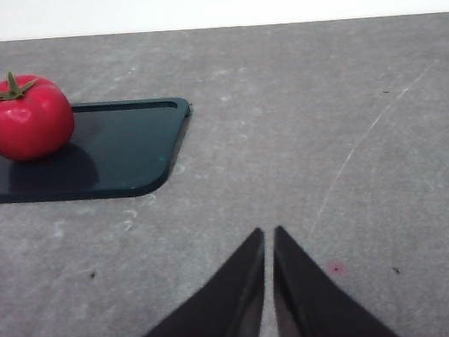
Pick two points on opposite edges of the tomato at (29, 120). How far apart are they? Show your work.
True size ~ 8.0 cm
Edges: (29, 74), (29, 159)
Apparent size = 159 - 74 = 85 px
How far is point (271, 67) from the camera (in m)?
0.531
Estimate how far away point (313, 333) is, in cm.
6.9
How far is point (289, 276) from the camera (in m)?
0.090
